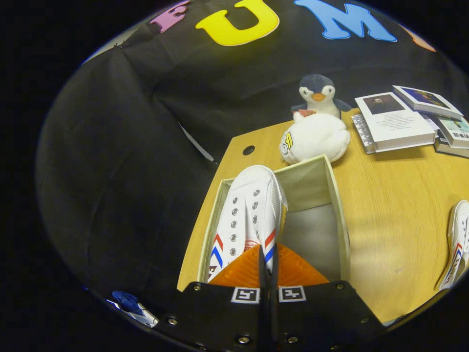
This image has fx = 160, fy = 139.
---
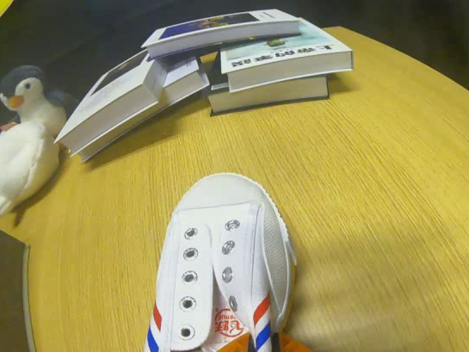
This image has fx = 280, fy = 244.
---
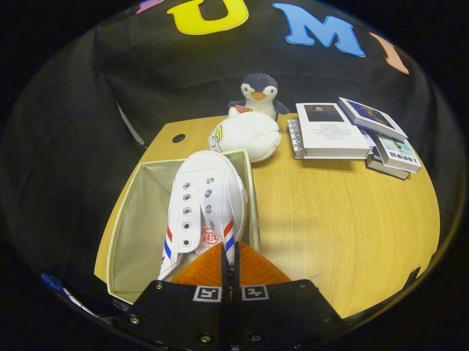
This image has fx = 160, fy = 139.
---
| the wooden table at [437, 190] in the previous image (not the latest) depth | 21.7 cm |
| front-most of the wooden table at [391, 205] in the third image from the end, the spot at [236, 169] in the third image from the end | The wooden table at [391, 205] in the third image from the end |
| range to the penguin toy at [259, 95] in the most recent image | 38.9 cm |
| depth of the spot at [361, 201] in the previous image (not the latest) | 23.6 cm |
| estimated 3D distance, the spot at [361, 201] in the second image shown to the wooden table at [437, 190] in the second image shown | 8.0 cm |
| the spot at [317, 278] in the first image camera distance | 7.2 cm |
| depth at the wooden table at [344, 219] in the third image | 28.8 cm |
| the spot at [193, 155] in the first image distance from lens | 95.7 cm |
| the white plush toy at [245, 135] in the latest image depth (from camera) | 37.1 cm |
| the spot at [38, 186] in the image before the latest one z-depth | 41.0 cm |
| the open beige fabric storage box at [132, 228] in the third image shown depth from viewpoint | 21.6 cm |
